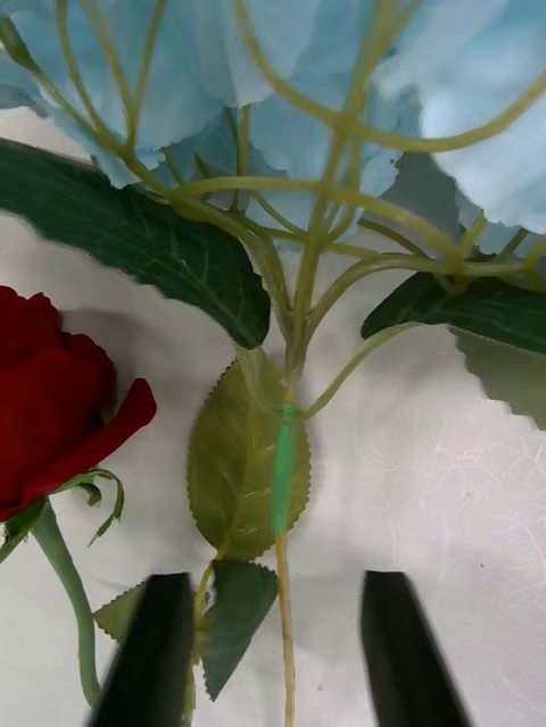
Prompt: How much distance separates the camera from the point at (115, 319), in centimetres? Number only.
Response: 15.0

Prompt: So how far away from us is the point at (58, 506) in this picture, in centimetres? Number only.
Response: 18.4

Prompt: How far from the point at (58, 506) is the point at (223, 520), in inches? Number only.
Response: 3.1

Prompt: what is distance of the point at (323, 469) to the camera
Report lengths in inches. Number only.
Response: 5.4

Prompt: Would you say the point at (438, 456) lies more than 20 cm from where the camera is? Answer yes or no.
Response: No

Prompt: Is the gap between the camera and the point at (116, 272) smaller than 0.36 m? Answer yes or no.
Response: Yes

